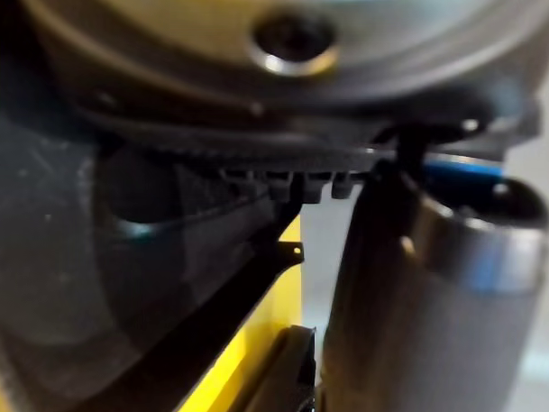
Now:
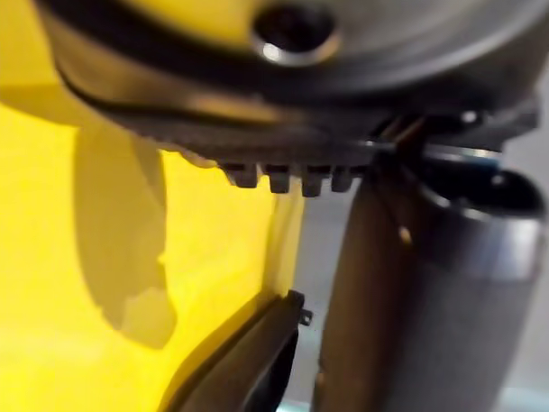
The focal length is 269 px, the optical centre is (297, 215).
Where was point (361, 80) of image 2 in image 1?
moved
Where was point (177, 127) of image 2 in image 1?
on the gripper
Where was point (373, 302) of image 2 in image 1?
on the gripper
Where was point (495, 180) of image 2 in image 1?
on the gripper
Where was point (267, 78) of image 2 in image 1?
moved
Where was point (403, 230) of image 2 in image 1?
on the gripper
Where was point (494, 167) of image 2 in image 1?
on the gripper
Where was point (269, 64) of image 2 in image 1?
moved
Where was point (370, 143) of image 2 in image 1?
on the gripper
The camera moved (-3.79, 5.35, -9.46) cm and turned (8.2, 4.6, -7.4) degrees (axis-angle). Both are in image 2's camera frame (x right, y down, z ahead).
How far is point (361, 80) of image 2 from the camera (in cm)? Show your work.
In image 1: it moved, so can't triangulate
Depth ~ 4.5 cm
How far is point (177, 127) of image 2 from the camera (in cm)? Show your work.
In image 1: it moves with the camera, so can't triangulate
Depth ~ 5.5 cm
